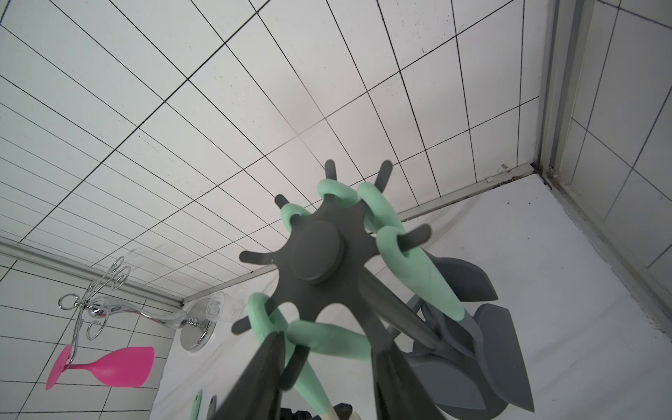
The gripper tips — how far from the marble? 17.0 inches.
